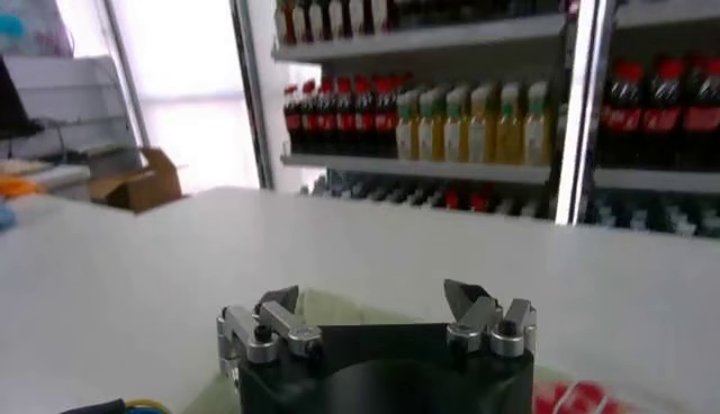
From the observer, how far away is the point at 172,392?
10.14 inches

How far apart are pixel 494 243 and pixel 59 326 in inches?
16.87

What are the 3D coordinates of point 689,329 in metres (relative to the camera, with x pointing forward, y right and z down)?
(0.271, 0.238, 0.086)

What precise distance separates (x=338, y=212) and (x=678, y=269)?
14.64 inches

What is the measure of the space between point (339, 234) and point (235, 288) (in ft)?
0.46

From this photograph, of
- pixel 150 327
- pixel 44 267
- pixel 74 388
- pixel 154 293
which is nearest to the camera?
pixel 74 388

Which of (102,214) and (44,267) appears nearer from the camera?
(44,267)

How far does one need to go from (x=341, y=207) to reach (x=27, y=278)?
37.4 centimetres

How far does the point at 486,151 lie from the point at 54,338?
70.1 cm

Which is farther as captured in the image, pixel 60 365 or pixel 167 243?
pixel 167 243

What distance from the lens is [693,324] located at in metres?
0.27

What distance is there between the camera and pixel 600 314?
0.29 meters

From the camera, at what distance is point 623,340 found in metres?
0.27

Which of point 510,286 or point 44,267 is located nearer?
point 510,286

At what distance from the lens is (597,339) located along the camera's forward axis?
0.27m

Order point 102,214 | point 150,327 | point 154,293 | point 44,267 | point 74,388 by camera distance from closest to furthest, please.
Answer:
1. point 74,388
2. point 150,327
3. point 154,293
4. point 44,267
5. point 102,214

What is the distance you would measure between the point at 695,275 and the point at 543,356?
7.32 inches

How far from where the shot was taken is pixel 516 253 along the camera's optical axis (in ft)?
1.25

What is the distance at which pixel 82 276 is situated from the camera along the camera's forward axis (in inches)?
16.25

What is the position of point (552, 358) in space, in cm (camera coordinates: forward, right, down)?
(25.7, 13.1, 10.2)

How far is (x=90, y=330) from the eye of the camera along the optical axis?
0.33 m

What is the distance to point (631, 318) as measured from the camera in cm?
28.5

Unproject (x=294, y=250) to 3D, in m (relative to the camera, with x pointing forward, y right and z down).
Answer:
(0.428, -0.080, 0.044)
